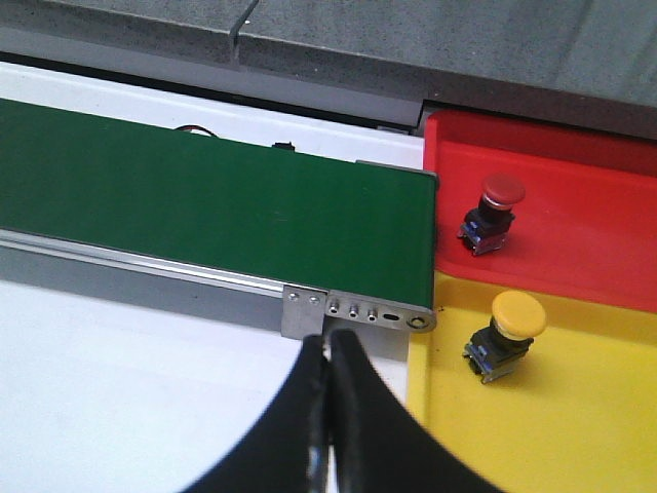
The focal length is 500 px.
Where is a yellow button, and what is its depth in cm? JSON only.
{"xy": [518, 313], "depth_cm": 35.5}
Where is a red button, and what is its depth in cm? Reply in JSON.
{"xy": [503, 189], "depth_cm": 44.5}
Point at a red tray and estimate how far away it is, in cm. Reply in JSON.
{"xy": [582, 235], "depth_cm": 52.2}
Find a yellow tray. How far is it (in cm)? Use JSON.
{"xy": [567, 423], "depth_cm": 38.4}
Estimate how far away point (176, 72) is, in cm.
62.2
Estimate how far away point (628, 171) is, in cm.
59.6
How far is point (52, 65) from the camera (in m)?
0.647
